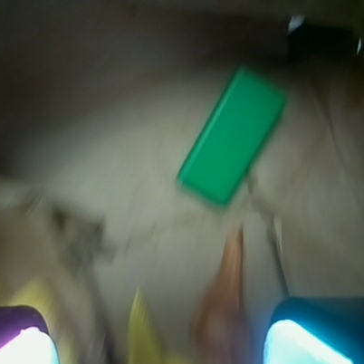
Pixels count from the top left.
Does the green block at (x=233, y=137) measure less than 4.4 cm from side to side?
a) Yes
b) No
Answer: a) Yes
Give me the range from the camera to the green block at (x=233, y=137).
a) 23.4 cm
b) 34.6 cm
c) 10.7 cm
d) 15.8 cm
Answer: d) 15.8 cm
Length of the green block at (x=233, y=137)?
a) 7.1 cm
b) 14.1 cm
Answer: a) 7.1 cm
